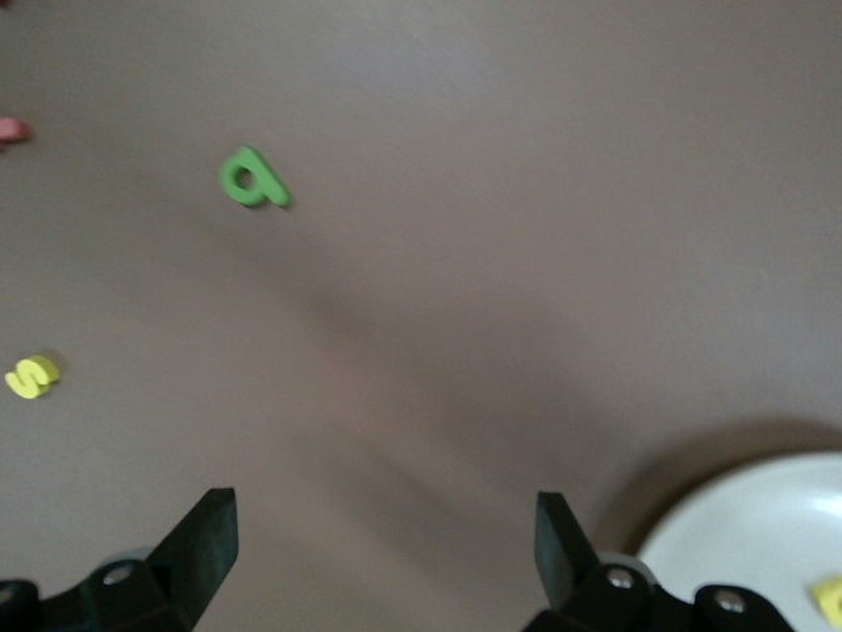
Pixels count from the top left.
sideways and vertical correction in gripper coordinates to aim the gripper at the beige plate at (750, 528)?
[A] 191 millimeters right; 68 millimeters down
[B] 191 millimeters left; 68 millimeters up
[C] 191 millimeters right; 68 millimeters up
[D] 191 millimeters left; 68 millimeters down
A
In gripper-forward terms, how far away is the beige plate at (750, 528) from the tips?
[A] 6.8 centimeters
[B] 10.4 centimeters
B
